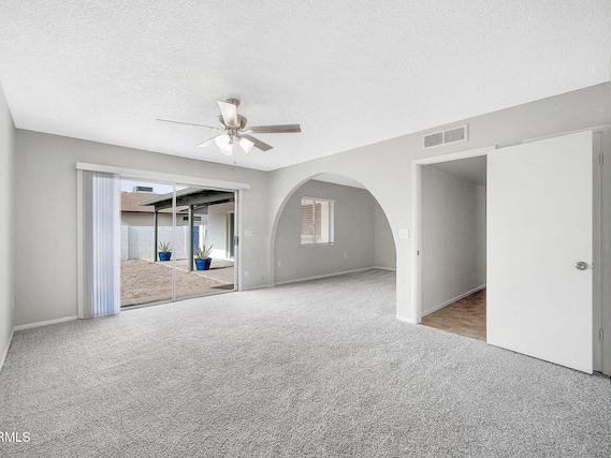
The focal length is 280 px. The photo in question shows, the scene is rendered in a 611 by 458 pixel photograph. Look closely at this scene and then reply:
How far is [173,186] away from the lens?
472 cm

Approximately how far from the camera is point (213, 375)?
7.73 feet

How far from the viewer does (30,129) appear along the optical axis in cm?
346

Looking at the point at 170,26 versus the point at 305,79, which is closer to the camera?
the point at 170,26

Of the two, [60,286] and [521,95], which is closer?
[521,95]

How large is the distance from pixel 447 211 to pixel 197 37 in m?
4.18

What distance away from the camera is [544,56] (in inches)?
83.7

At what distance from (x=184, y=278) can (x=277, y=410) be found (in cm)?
572

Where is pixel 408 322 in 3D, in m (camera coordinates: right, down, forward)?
(1.36, 1.24, 3.78)

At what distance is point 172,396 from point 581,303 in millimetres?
3448

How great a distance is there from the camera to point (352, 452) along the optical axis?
1576 mm

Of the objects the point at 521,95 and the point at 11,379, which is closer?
the point at 11,379

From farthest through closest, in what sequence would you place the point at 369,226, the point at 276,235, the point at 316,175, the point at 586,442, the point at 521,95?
the point at 369,226 → the point at 276,235 → the point at 316,175 → the point at 521,95 → the point at 586,442

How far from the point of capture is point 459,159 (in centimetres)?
358

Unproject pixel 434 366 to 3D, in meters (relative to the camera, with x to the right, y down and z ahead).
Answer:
(1.16, 1.24, 2.59)

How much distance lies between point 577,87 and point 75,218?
5.81 metres

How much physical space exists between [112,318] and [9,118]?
266cm

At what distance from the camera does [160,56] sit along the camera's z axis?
203cm

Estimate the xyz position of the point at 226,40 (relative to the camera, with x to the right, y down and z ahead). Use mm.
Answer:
(-534, -1264, 1867)

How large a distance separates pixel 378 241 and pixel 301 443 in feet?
24.5

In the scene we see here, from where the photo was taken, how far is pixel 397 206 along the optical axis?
391 cm

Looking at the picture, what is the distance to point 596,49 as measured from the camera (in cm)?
204

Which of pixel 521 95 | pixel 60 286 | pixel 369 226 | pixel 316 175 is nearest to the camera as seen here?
pixel 521 95
